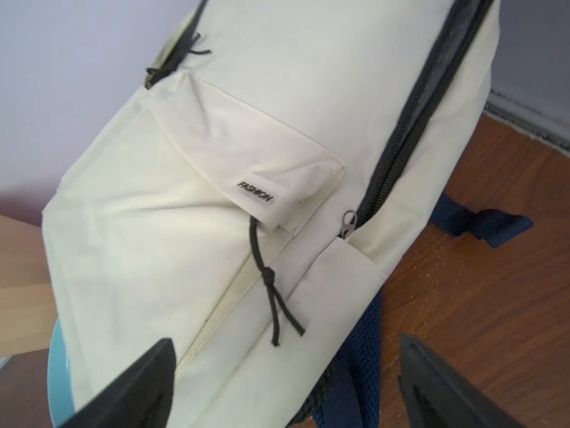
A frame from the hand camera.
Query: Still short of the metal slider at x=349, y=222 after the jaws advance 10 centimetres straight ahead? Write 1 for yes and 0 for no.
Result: 0
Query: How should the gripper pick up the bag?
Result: Pinch a fold of the fabric firmly and lift slowly, keeping clear of the loose cords.
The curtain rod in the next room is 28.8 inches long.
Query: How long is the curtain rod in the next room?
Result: 28.8 inches
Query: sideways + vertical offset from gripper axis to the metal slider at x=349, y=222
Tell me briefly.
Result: Approximately 5.0 centimetres to the right and 1.2 centimetres up.
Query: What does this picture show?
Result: A cream-coloured fabric bag with a black zipper, black cords and dark blue straps rests above a brown wood-look surface, with two dark gripper fingers at the bottom edge.
